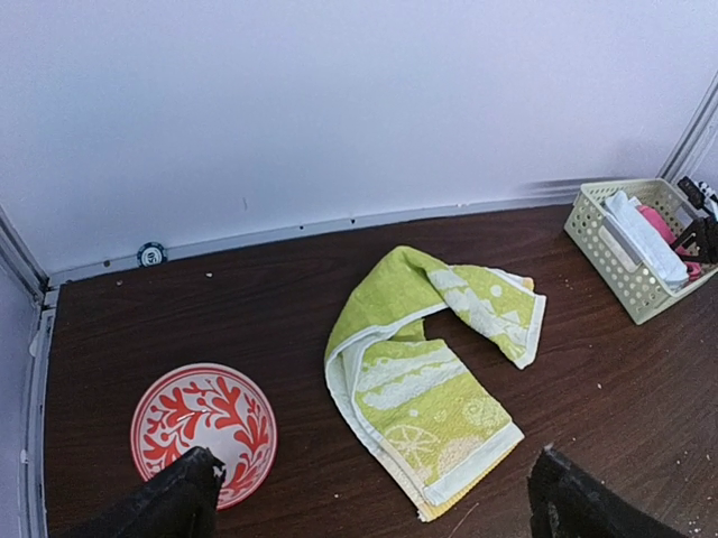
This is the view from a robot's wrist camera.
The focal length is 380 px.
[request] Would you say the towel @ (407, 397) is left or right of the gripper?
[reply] Right.
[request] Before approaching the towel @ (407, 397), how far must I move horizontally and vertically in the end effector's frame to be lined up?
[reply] Right 3.3 centimeters, then down 14.9 centimeters.
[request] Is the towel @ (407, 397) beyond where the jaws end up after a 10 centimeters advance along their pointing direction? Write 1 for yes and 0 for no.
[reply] 1
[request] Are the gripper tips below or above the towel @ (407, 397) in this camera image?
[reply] Below.
